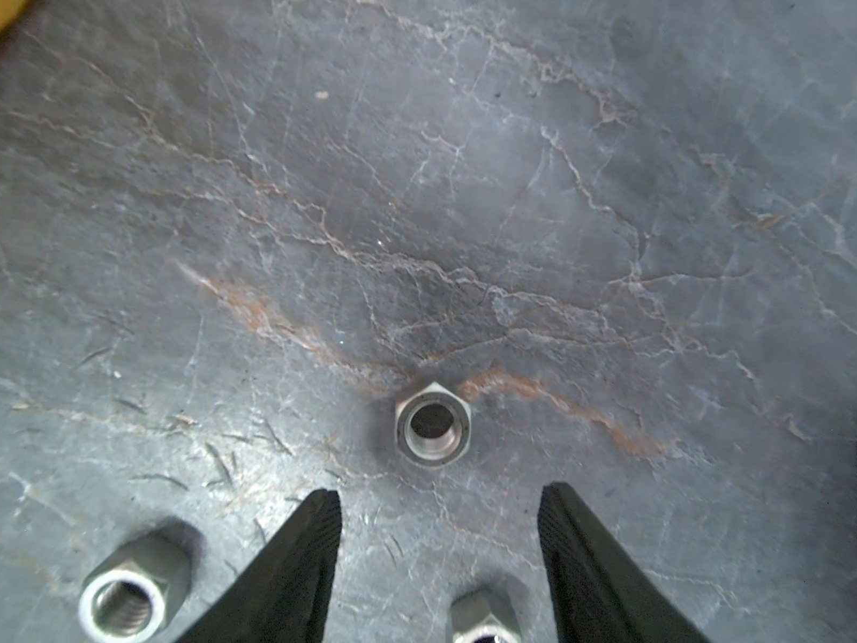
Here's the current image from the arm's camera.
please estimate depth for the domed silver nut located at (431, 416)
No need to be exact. Approx. 5 in.
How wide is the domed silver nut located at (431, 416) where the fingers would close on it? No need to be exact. Approx. 1 in.
